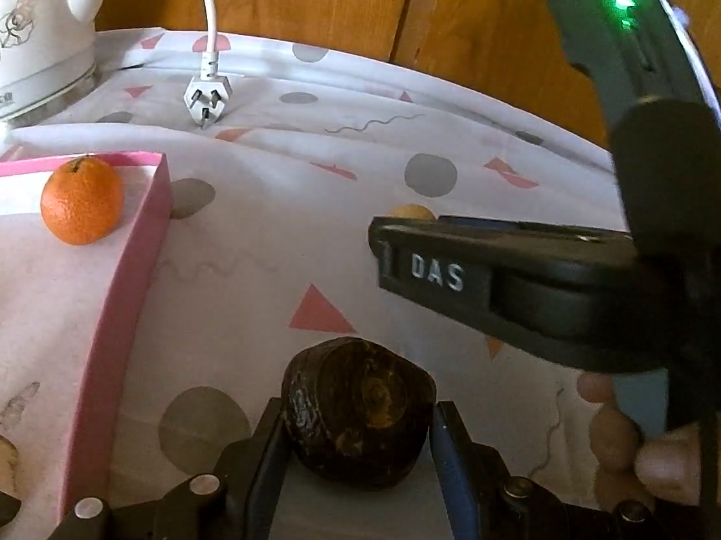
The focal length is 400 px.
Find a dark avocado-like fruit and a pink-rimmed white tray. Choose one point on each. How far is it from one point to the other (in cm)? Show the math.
Dark avocado-like fruit: pixel (357, 403), depth ≈ 10.7 cm
Pink-rimmed white tray: pixel (19, 324), depth ≈ 11.5 cm
Gap across the image ≈ 13.5 cm
Depth gap = 11.5 − 10.7 = 0.8 cm
Straight-line distance = √(gap across the image² + depth gap²) = √(13.5² + 0.8²) = 13.5 cm
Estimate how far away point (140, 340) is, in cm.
12.7
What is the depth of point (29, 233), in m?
0.143
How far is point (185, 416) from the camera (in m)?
0.115
